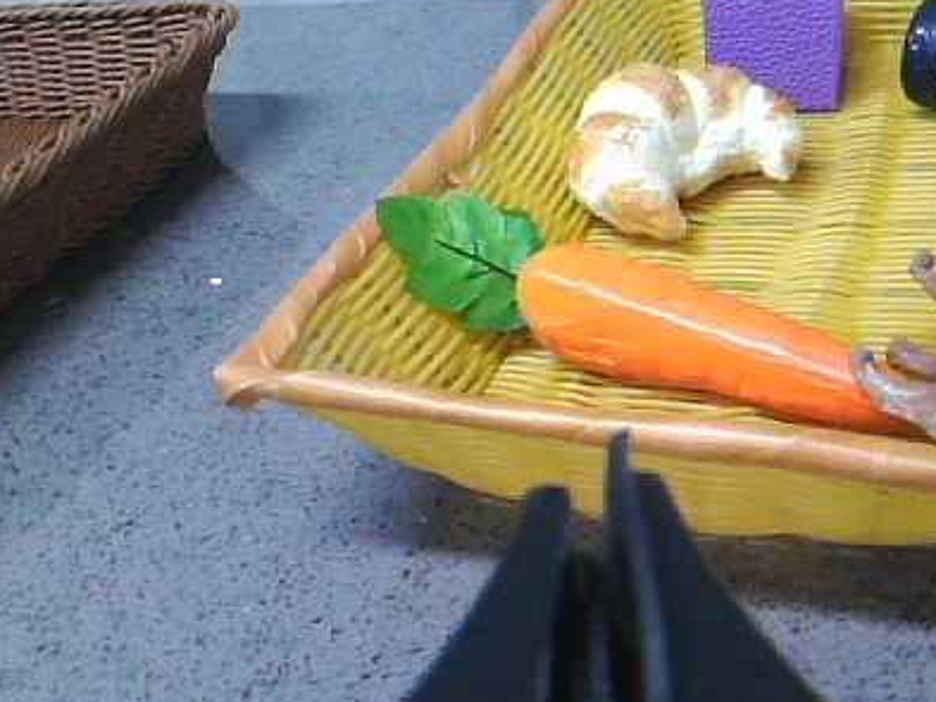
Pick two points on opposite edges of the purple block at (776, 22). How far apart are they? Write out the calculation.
Physical size ≈ 6.1 cm
Endpoints: (702, 20), (843, 25)
Size in pixels = √((843 - 702)² + (25 - 20)²) = 141 px
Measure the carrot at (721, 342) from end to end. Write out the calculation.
Physical size ≈ 11.2 cm
Endpoints: (516, 288), (852, 377)
Size in pixels = √((852 - 516)² + (377 - 288)²) = 348 px
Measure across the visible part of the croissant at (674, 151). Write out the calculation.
Physical size ≈ 9.1 cm
Endpoints: (575, 148), (799, 155)
Size in pixels = √((799 - 575)² + (155 - 148)²) = 224 px
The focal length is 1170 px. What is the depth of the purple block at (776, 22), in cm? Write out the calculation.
Depth = focal length × physical size / size in pixels = 1170 × 6.1 / 141 = 50.6 cm
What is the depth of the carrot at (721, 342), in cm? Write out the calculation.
Depth = focal length × physical size / size in pixels = 1170 × 11.2 / 348 = 37.7 cm
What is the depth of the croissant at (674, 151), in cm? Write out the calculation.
Depth = focal length × physical size / size in pixels = 1170 × 9.1 / 224 = 47.5 cm
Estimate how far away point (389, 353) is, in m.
0.37
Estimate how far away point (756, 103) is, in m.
0.48
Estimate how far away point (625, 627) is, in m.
0.09
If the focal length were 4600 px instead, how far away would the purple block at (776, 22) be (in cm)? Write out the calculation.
Depth = focal length × physical size / size in pixels = 4600 × 6.1 / 141 = 199.0 cm
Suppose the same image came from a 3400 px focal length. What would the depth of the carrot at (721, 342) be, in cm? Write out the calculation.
Depth = focal length × physical size / size in pixels = 3400 × 11.2 / 348 = 109.4 cm
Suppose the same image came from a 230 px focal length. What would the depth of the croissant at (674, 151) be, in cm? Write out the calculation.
Depth = focal length × physical size / size in pixels = 230 × 9.1 / 224 = 9.3 cm
